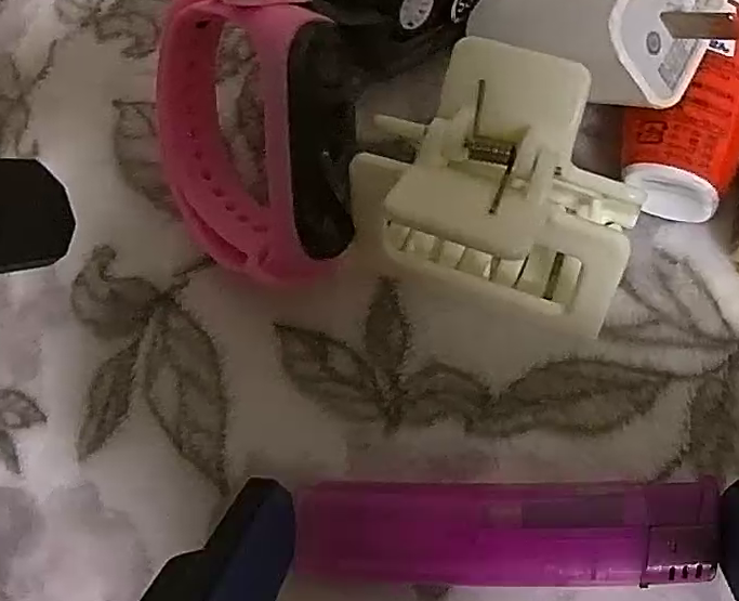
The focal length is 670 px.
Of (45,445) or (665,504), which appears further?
(45,445)

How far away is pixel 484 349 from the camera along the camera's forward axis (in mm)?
133

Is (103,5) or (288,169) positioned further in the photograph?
(103,5)

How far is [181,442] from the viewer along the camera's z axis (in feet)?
0.47

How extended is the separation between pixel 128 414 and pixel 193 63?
8.1 cm

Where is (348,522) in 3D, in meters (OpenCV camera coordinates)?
(-0.005, 0.041, 0.120)

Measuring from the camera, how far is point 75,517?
0.473 ft

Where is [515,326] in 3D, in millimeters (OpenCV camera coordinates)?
(30, 5, 133)

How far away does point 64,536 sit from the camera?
0.14 meters

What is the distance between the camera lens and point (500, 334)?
0.436ft

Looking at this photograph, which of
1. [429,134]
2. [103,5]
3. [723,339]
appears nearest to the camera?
[429,134]

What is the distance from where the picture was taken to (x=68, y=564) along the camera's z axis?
14.1 cm

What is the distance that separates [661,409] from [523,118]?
2.55 inches

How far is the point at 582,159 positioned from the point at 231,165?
0.08 m

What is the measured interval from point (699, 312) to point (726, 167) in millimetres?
31

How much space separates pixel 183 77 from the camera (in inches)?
5.59

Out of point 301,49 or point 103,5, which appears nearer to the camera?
point 301,49

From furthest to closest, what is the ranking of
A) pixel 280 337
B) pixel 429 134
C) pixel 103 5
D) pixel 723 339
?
pixel 103 5 → pixel 280 337 → pixel 723 339 → pixel 429 134

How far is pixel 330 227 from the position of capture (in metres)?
0.12

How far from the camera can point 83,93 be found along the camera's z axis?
18.0 cm

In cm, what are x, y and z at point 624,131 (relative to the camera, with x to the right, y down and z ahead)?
(5.2, -3.5, 12.7)

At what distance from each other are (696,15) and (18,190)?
12.4cm

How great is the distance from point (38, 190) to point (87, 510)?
7.9cm
